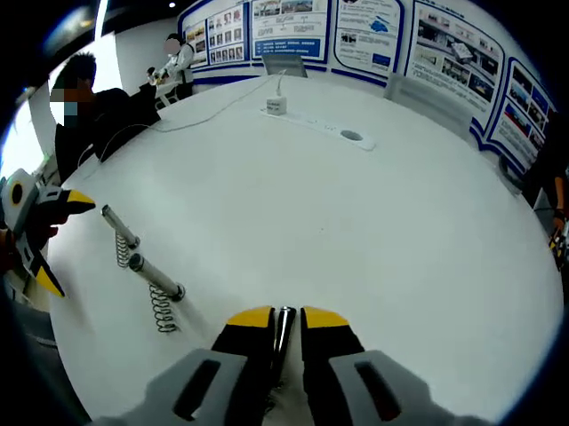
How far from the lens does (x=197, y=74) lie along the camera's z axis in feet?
8.76

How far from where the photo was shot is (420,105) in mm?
546

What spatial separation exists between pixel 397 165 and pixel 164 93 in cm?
220.4

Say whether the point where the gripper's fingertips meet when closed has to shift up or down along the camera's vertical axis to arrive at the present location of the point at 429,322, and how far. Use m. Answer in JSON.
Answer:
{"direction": "down", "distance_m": 0.028}

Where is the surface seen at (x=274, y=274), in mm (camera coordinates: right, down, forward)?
(-11, 43, 143)

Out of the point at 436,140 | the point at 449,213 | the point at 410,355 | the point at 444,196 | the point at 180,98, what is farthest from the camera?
the point at 180,98

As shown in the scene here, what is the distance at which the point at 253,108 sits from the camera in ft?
1.27

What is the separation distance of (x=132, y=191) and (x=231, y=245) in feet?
0.66

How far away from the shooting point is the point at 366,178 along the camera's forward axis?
0.22m

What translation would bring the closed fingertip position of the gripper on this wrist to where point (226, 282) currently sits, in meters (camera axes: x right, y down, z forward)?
(-0.053, -0.012, 0.011)

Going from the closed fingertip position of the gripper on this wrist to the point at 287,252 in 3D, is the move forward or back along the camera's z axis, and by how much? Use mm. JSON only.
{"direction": "forward", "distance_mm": 30}

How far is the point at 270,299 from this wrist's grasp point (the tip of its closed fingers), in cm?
1.8

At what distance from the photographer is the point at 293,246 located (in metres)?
0.16

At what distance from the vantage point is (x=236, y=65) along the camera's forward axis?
2119 mm

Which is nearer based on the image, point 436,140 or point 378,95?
point 436,140

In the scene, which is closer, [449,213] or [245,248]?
[245,248]

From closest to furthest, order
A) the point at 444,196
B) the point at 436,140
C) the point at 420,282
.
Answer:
1. the point at 420,282
2. the point at 444,196
3. the point at 436,140

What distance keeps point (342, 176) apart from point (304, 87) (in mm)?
569

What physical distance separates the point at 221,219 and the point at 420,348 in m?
0.22

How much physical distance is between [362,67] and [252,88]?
155.1 centimetres

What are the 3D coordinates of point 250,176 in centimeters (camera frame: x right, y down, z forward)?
(-4.6, -5.3, 21.9)

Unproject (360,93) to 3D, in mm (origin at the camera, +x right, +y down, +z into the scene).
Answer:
(298, -520, 604)

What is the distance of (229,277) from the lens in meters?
0.14

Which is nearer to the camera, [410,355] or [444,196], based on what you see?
[410,355]

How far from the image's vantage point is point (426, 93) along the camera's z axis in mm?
496

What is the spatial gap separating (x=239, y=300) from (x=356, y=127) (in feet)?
1.21

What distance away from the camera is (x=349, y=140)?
29.0cm
